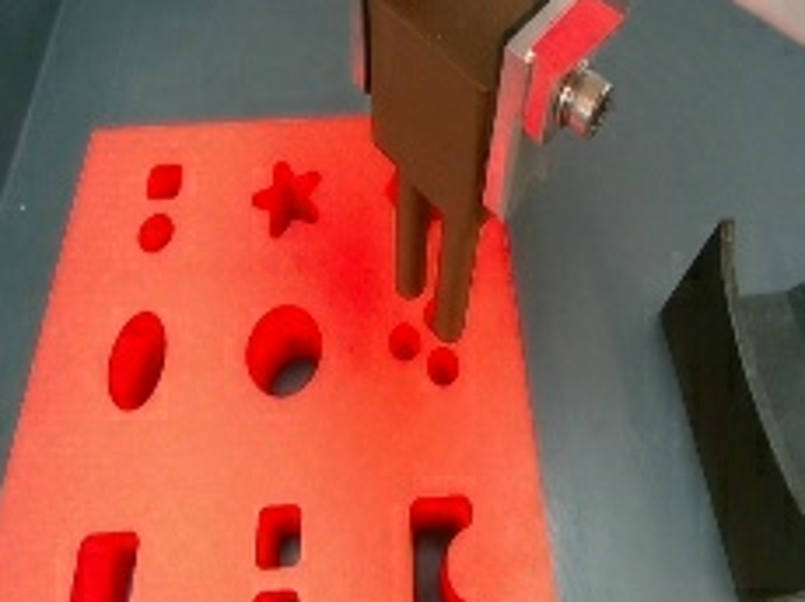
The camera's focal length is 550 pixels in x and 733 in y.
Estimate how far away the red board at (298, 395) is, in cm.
25.2
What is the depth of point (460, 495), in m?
0.234
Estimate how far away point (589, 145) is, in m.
0.379
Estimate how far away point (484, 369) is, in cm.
25.7
